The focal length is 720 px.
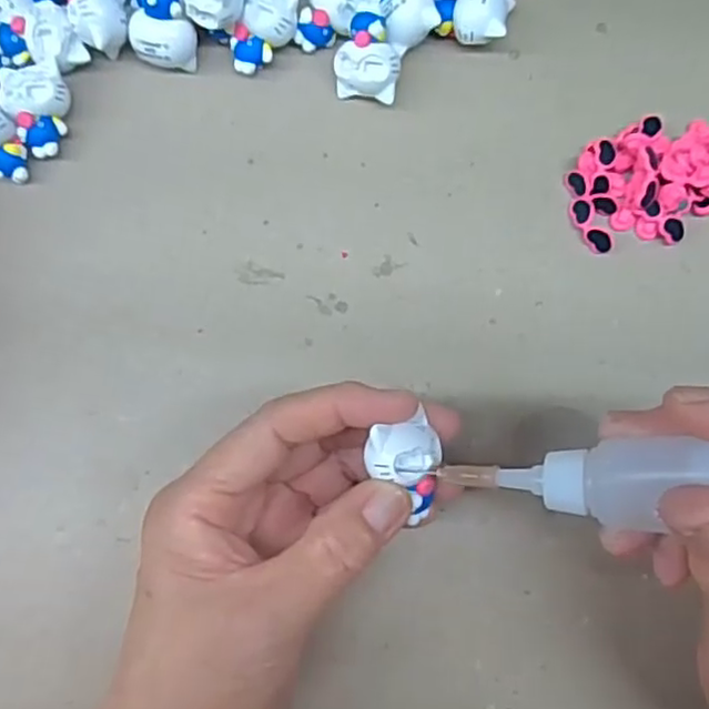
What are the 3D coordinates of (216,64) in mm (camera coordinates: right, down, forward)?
(-56, -118, 297)

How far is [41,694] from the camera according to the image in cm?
26.4

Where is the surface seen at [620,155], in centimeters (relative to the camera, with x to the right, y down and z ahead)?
(10.5, -7.8, 28.1)

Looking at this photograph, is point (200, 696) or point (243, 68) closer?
point (200, 696)

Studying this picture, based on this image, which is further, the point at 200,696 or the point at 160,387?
the point at 160,387

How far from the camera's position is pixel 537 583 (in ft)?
0.879

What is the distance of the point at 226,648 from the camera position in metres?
0.202

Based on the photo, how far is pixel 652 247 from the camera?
284 mm

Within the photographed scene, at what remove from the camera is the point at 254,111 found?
0.295 metres

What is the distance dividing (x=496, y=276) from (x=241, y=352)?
0.339 ft

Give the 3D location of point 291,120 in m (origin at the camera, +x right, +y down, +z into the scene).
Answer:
(-0.025, -0.095, 0.294)

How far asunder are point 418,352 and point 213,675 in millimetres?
134

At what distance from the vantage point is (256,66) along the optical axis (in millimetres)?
292

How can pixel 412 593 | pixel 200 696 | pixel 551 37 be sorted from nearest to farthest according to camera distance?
pixel 200 696 → pixel 412 593 → pixel 551 37

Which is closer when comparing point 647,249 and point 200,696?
point 200,696

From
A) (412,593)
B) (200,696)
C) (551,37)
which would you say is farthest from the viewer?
(551,37)

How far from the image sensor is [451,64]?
29.4cm

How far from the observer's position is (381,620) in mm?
270

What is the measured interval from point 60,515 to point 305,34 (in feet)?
0.683

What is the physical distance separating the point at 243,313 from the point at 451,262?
3.28 inches

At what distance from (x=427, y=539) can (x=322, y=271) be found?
110 mm

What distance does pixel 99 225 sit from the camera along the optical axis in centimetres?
28.9

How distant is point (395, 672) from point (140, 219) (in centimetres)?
19.9
